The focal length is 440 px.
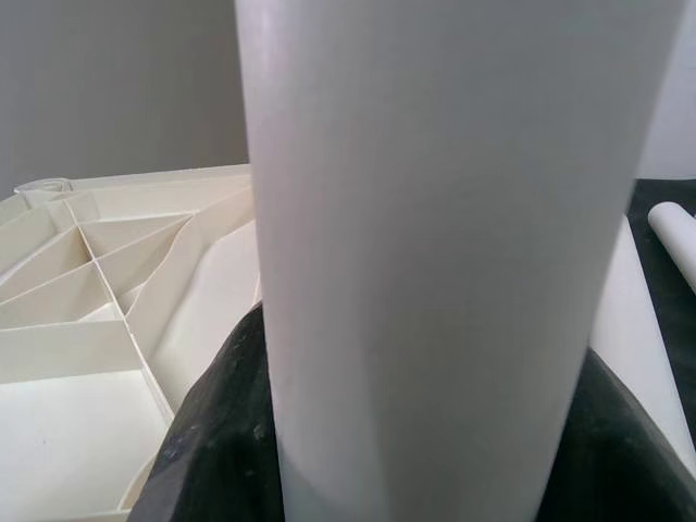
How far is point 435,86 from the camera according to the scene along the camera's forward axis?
4.2cm

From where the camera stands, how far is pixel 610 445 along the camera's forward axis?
0.057m

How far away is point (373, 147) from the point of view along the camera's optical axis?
0.046 meters

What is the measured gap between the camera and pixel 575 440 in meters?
0.059

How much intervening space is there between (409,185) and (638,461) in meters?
0.046

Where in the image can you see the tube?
[435,251]

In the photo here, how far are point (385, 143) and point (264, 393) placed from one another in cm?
3.7

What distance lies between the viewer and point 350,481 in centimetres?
5.7

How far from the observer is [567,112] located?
0.044 metres

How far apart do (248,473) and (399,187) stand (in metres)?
0.042

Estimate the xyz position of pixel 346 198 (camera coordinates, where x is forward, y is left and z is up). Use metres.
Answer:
(0.048, 0.000, 0.006)

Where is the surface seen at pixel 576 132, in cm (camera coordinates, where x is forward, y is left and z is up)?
(4.6, -2.4, 1.3)

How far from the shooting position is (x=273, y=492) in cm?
6.1

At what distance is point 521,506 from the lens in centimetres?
6.0

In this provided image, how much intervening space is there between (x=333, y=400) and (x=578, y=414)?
33 mm
